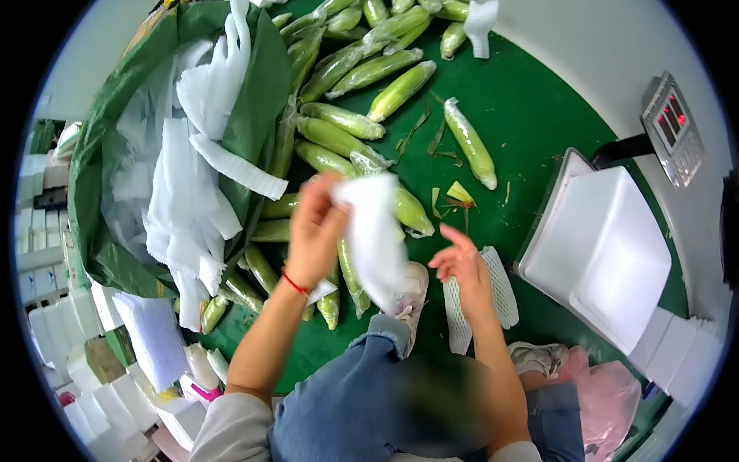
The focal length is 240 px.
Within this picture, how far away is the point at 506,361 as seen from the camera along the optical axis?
261mm

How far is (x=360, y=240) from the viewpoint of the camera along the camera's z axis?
0.284m

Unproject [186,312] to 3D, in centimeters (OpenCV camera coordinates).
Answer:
(-33.9, 14.5, 30.1)

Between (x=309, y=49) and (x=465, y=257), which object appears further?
(x=309, y=49)

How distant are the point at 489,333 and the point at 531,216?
0.385 metres

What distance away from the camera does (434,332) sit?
55.0 centimetres

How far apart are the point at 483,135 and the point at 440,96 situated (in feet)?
0.479

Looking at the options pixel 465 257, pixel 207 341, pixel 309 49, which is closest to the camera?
pixel 465 257

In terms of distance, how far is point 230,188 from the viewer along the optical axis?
394 mm

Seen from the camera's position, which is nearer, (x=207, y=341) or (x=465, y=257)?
(x=465, y=257)

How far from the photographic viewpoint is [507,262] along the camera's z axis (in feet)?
1.730

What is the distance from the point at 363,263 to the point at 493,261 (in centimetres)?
33.3

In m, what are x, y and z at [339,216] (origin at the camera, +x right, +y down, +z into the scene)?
(-0.043, -0.016, 0.266)

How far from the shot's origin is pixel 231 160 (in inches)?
13.84

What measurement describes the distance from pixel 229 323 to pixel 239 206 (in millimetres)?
478

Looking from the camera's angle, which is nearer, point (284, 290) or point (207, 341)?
point (284, 290)

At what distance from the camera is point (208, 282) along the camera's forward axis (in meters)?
0.328

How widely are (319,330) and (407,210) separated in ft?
1.294

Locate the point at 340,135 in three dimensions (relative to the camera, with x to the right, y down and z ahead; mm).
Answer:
(-80, -208, 485)

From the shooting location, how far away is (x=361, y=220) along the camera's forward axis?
0.274 m

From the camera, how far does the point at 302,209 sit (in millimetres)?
260

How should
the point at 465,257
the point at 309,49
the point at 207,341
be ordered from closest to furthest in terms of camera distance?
the point at 465,257 → the point at 309,49 → the point at 207,341

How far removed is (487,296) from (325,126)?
0.453m
